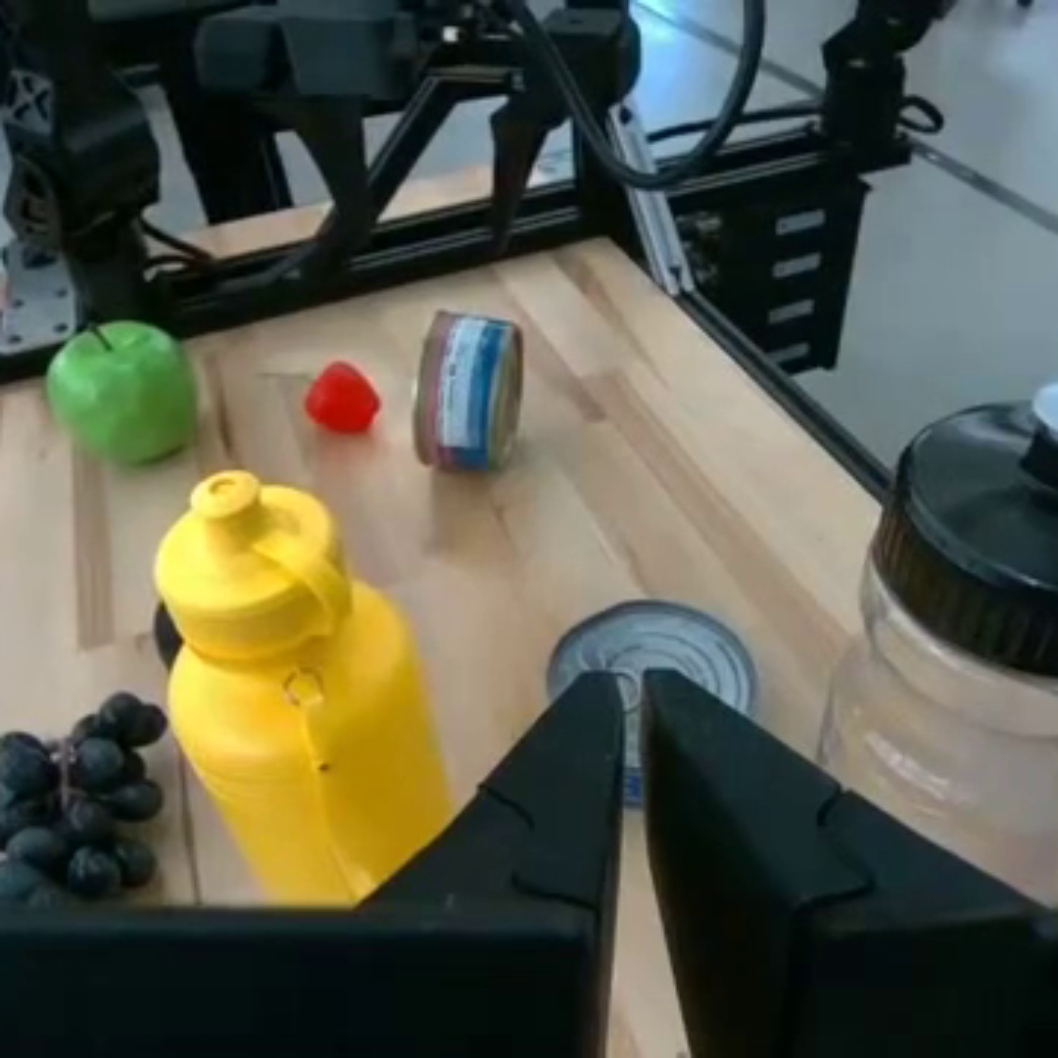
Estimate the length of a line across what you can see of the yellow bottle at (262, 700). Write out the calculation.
Real size ≈ 7.1 cm
Opposite edges: (180, 748), (404, 619)
Apparent size = √((404 - 180)² + (748 - 619)²) = 258 px
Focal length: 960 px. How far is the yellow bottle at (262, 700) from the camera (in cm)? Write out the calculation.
Distance from the camera = focal length × real size / apparent size = 960 × 7.1 / 258 = 26.4 cm
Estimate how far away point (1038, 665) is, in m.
0.187
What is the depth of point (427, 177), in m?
0.814
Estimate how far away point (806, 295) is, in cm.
84.0
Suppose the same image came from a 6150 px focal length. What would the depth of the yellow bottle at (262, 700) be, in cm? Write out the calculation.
Distance from the camera = focal length × real size / apparent size = 6150 × 7.1 / 258 = 169.2 cm
